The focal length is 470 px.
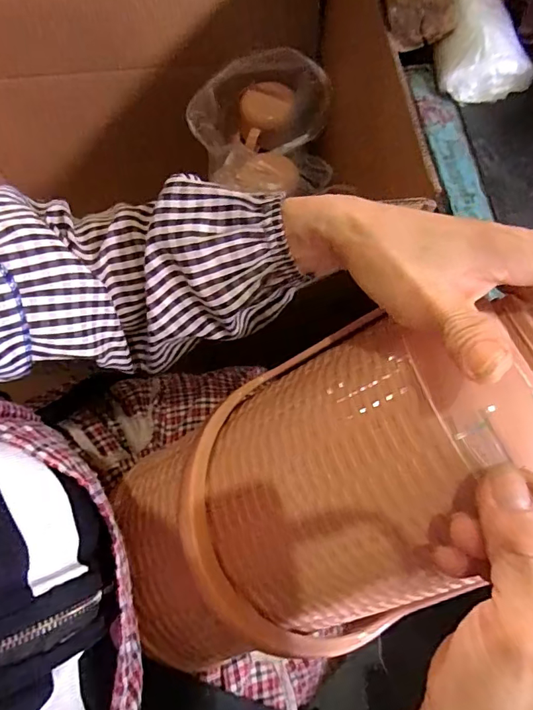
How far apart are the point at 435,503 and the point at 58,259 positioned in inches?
9.22

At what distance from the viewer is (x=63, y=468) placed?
23.1 cm

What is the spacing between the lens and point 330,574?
264mm

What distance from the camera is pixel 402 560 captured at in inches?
9.78

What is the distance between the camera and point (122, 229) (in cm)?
29.0

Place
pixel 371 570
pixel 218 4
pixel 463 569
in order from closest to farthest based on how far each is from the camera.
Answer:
pixel 463 569 < pixel 371 570 < pixel 218 4

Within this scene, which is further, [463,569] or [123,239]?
[123,239]

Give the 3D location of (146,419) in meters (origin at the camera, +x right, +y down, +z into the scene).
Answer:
(-0.112, 0.058, 0.448)

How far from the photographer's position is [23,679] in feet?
0.644

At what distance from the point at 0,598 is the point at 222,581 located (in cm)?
12.3

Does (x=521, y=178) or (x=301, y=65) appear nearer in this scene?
(x=521, y=178)

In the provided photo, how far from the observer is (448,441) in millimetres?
219

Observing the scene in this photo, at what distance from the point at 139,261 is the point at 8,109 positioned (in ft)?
2.536

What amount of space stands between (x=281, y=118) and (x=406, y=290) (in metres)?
0.652

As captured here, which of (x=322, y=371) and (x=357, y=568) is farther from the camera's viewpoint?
(x=322, y=371)

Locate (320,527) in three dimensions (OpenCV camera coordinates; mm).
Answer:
(29, 88, 257)

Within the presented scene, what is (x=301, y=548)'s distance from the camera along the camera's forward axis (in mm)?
264

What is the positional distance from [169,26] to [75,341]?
69.1 cm

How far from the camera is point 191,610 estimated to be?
316 mm

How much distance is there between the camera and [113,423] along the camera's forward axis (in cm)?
43.7

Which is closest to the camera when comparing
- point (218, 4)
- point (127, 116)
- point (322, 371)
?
point (322, 371)

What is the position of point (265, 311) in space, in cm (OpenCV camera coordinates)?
(-0.1, -3.0, 31.6)

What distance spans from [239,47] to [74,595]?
0.835m
